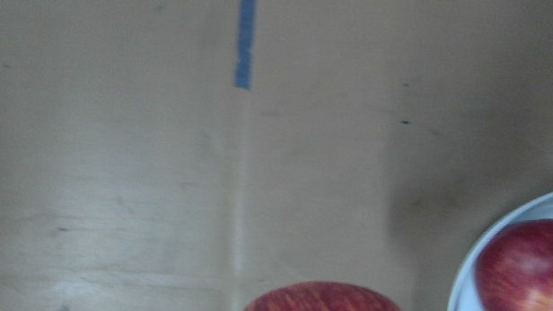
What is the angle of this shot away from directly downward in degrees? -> Approximately 5°.
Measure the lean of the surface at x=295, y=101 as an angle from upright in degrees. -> Approximately 90°.
